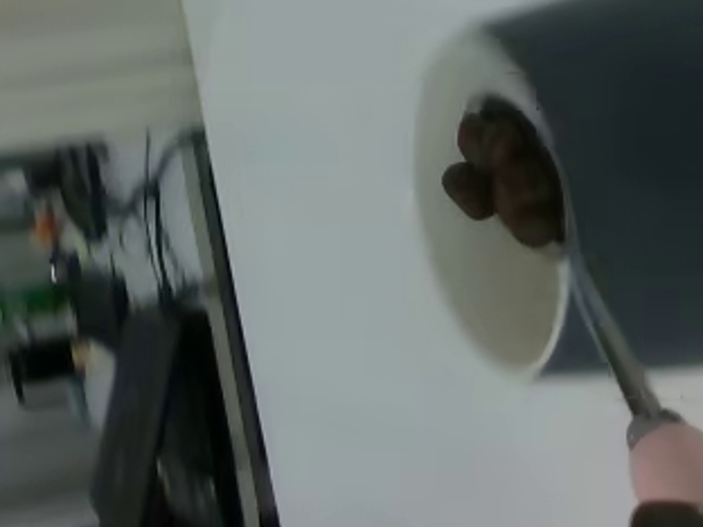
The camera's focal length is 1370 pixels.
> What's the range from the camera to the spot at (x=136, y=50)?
Around 88.2 cm.
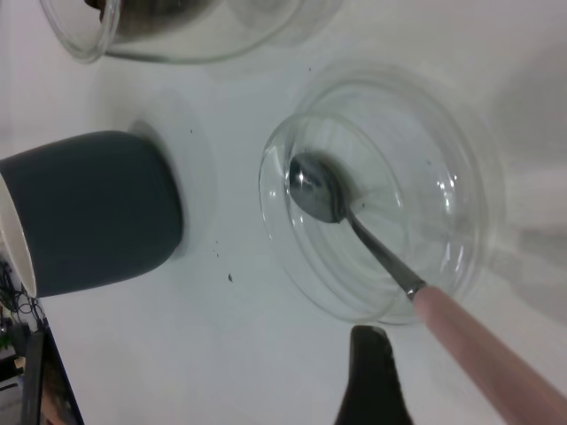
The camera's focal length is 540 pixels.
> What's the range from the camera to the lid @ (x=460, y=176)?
Around 16.1 cm.
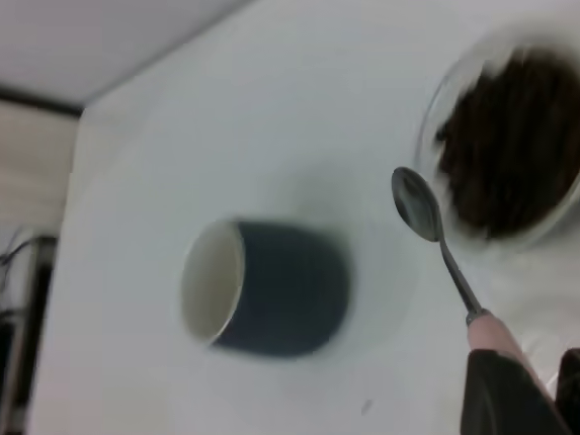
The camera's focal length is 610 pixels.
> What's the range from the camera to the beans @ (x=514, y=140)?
Around 25.5 cm.
